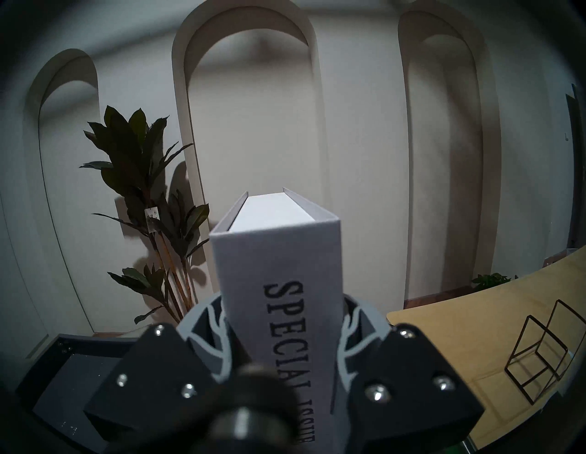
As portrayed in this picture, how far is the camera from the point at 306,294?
8.7cm

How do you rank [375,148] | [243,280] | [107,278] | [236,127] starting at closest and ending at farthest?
[243,280], [375,148], [236,127], [107,278]

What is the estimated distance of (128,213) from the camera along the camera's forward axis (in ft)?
3.817

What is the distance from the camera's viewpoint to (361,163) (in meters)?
1.277

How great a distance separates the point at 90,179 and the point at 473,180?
2815mm

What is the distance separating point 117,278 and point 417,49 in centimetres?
235.0

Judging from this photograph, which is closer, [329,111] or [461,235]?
[329,111]

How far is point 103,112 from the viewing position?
1.082 meters

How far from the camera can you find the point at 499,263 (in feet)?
4.910

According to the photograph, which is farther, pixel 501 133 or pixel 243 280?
pixel 501 133

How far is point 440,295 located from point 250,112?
203.3 cm

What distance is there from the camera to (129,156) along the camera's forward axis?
35.73 inches

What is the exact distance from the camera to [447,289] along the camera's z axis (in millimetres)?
1757

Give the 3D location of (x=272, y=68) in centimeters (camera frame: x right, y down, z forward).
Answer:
(-10.0, -96.7, 127.2)

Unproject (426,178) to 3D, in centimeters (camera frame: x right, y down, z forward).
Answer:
(98.1, -33.9, 151.5)

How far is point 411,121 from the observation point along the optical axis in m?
1.410

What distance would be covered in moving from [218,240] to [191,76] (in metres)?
1.607

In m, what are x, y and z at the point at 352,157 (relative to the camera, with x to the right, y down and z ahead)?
(0.365, -0.394, 1.265)

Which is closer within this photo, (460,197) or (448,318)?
(448,318)

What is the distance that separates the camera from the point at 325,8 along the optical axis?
40.81 inches

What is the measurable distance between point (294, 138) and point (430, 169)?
0.996m

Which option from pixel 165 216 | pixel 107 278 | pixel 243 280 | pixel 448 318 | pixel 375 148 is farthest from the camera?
pixel 107 278

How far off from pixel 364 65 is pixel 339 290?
4.759ft
